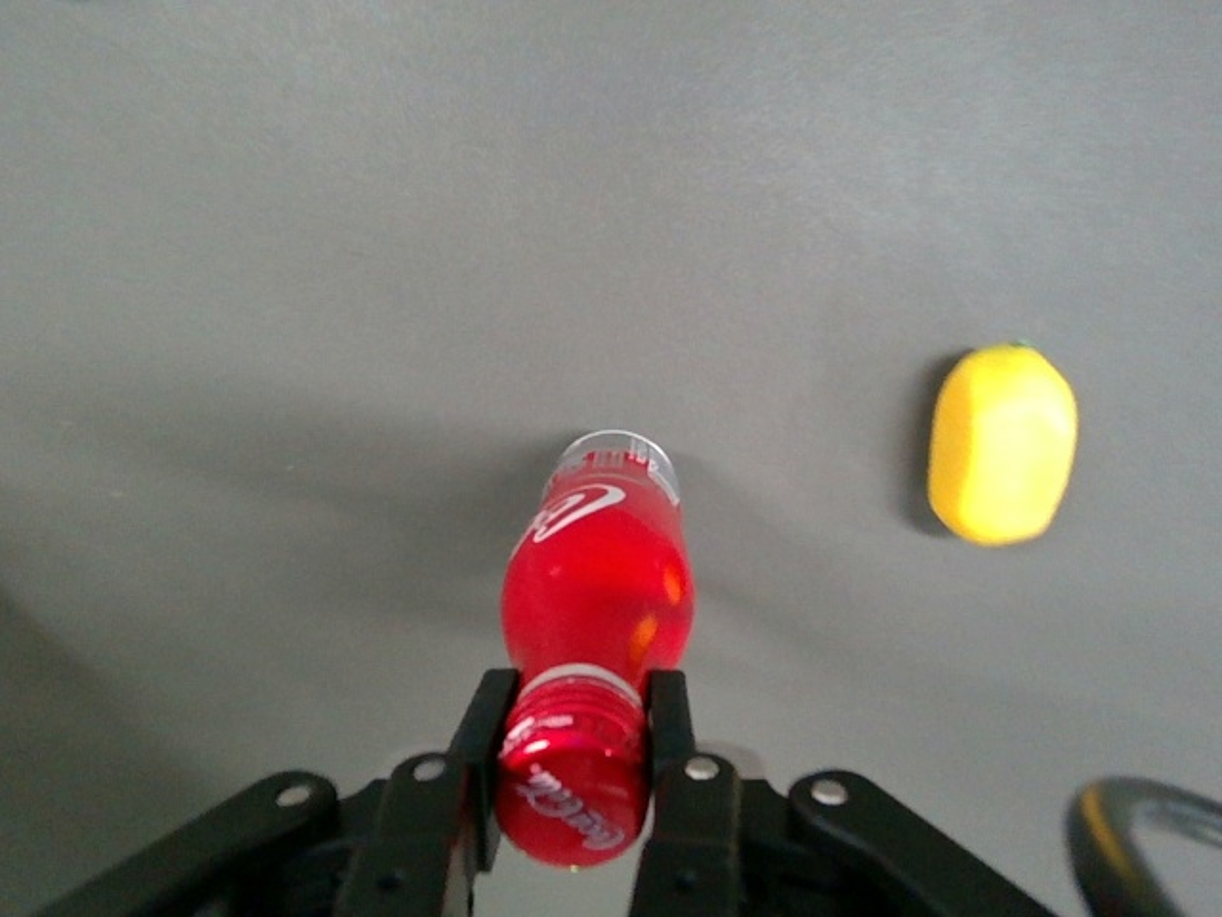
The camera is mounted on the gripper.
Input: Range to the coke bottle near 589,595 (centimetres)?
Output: 16.6 centimetres
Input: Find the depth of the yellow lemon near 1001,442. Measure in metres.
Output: 0.284 metres
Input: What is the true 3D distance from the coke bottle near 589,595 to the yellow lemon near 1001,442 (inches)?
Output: 7.8 inches
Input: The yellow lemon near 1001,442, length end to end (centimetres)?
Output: 8.1 centimetres
